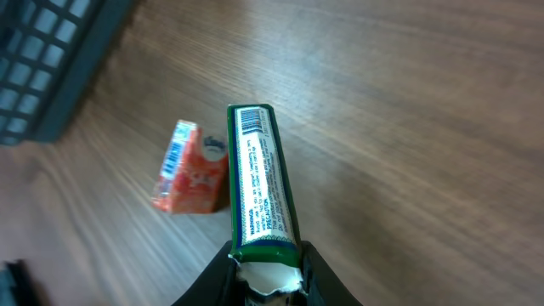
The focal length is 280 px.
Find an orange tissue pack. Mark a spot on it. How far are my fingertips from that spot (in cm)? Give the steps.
Where the fingertips would meet: pixel (268, 253), depth ≈ 9.5 cm
Orange tissue pack: pixel (195, 164), depth ≈ 21.7 cm
Ahead = object depth − fingertip depth = 21.7 − 9.5 = 12.2 cm
Right of the fingertips ≈ -5.8 cm
Down from the fingertips ≈ -2.5 cm
Straight-line distance = √(ahead² + right² + down²) = √(12.2² + (-5.8)² + (-2.5)²) = 13.7 cm
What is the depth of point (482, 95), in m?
0.176
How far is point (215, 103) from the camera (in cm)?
27.7
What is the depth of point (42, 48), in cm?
33.7
